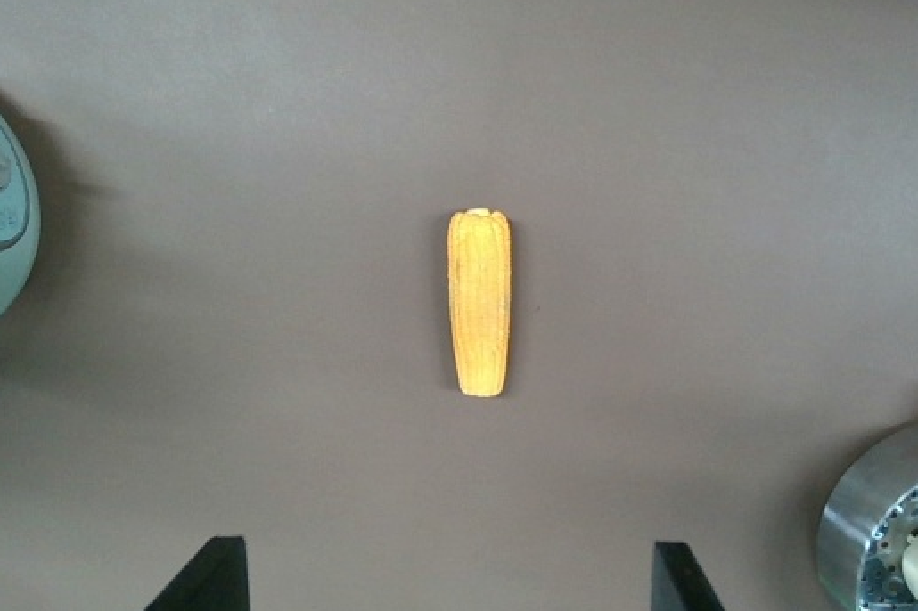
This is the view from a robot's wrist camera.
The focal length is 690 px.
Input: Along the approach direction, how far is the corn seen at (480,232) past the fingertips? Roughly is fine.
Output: The corn seen at (480,232): 40 centimeters.
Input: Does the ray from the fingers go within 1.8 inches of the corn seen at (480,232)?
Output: No
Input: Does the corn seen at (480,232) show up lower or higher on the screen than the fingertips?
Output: In the photo, the corn seen at (480,232) appears higher than the fingertips.
